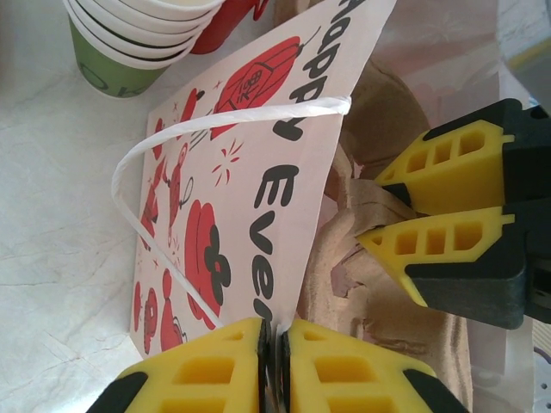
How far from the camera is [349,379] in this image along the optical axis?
0.071m

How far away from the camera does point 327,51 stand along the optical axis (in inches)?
4.44

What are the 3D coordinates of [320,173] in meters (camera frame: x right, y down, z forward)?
(0.014, -0.010, 0.097)

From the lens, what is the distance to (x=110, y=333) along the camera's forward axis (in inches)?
11.74

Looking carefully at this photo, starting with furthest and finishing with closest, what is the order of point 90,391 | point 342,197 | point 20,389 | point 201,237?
point 90,391 > point 20,389 > point 201,237 > point 342,197

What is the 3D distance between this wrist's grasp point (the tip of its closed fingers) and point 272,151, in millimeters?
59

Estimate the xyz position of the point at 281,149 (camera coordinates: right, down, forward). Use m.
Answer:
(0.003, -0.019, 0.111)

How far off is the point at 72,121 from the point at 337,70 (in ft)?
0.903

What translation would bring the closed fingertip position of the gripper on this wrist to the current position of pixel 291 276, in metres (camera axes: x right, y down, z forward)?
(0.005, -0.016, 0.003)

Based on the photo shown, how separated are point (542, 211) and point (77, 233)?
0.315 metres

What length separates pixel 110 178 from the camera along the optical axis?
1.013ft

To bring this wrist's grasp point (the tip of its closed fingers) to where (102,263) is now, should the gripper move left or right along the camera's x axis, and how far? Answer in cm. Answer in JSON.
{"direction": "left", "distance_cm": 15.0}

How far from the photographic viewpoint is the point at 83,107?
301 millimetres

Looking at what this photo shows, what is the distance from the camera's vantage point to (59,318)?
0.279 metres

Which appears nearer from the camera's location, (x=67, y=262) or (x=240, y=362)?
(x=240, y=362)

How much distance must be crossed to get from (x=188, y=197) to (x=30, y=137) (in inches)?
7.57

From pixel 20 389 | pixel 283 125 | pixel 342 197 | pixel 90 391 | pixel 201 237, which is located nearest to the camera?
pixel 283 125

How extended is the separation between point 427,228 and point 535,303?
1.66 inches

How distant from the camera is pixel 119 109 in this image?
1.040ft

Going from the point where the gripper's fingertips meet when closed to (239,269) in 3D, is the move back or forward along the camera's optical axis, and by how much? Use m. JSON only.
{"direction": "forward", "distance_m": 0.029}

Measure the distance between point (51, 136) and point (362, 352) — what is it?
31.3cm

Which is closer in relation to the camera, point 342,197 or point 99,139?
point 342,197

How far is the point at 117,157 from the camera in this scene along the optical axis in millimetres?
312

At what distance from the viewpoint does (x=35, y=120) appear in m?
0.281

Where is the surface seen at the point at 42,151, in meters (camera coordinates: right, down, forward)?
(-0.192, -0.047, 0.282)

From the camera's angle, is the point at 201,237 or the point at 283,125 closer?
the point at 283,125
